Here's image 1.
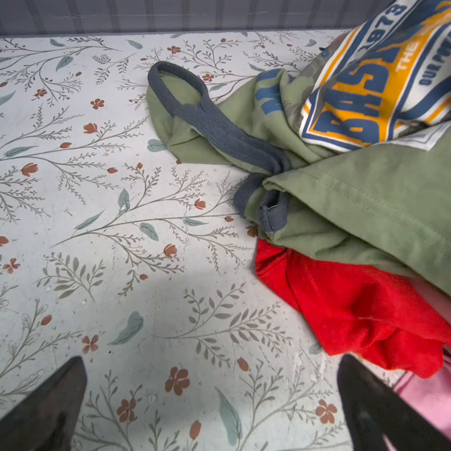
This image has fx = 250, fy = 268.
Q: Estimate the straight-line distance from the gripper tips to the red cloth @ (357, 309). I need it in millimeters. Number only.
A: 138
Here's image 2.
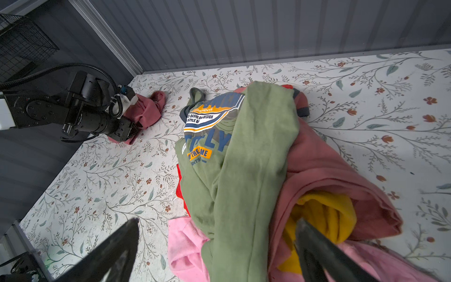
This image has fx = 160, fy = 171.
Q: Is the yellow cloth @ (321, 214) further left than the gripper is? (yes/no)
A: No.
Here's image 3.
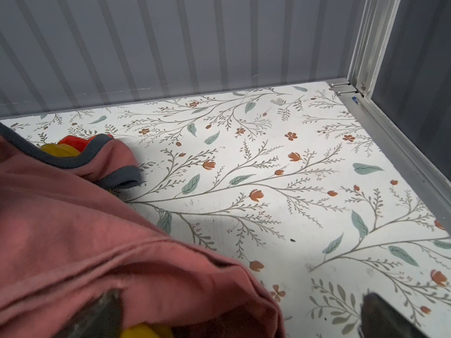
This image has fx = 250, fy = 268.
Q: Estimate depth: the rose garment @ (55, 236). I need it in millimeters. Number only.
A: 117
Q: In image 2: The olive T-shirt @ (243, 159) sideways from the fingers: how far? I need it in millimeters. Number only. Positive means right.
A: 36
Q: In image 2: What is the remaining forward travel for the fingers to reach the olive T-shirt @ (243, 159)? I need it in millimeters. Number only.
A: 105
